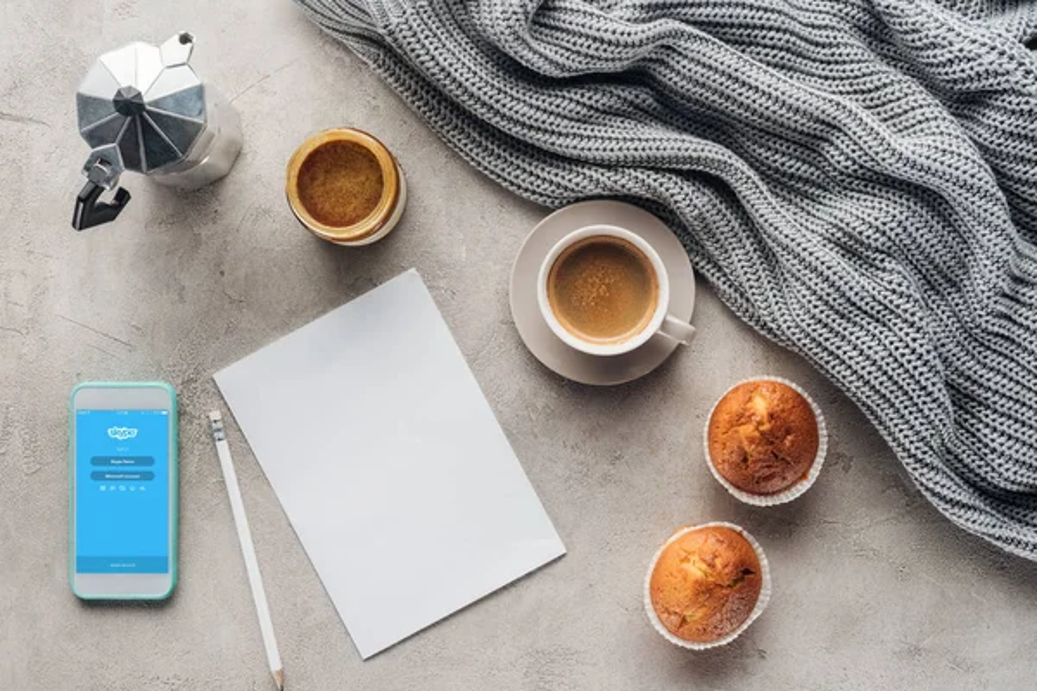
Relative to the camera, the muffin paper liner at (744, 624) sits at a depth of 0.913 metres.
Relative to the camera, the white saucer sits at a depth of 0.939 metres.
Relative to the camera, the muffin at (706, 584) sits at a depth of 0.892 metres.
